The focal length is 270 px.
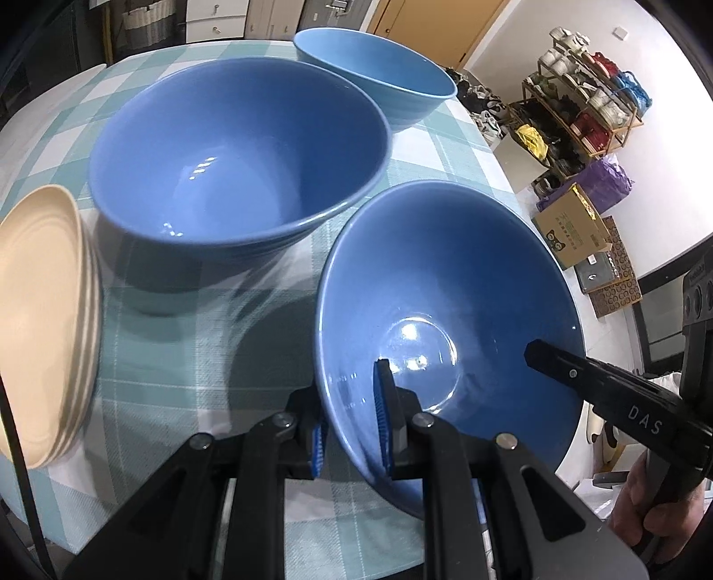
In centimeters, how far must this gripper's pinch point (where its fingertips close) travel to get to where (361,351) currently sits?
1.7

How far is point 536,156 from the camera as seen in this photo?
2.647 ft

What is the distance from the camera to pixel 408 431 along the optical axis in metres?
0.075

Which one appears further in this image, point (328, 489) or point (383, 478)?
point (328, 489)

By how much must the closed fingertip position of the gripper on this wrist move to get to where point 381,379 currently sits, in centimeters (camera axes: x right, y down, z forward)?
(1.1, -0.3, -3.0)

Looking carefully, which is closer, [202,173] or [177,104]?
[177,104]

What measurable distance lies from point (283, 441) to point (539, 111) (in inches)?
76.01

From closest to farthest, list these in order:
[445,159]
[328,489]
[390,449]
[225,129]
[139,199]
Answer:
[390,449]
[139,199]
[328,489]
[225,129]
[445,159]

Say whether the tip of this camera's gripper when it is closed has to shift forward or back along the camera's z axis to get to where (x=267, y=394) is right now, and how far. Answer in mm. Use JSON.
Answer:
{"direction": "forward", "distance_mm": 25}

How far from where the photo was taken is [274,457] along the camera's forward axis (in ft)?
0.198

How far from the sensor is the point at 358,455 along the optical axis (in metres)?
0.079

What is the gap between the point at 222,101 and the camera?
0.482 ft

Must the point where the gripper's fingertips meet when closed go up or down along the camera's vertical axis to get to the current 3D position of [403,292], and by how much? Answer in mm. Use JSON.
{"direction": "up", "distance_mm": 37}

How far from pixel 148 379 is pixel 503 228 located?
0.796ft

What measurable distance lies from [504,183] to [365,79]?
0.273m

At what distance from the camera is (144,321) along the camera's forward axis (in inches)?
5.63

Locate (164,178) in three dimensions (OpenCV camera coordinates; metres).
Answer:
(-0.131, -0.081, 0.143)

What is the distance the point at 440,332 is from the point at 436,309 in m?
0.016

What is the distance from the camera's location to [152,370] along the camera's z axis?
136 millimetres

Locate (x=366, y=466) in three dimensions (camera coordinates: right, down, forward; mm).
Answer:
(4, 56, 77)

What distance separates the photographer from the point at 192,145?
0.155 metres

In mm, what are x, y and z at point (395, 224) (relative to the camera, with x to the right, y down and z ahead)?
(21, -37, 136)

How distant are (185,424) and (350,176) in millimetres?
185

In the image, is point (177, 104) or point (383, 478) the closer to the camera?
point (383, 478)

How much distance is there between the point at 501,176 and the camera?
1.088ft

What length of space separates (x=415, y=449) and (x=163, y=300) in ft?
0.567

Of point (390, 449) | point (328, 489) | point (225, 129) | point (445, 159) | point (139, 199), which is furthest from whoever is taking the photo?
point (445, 159)
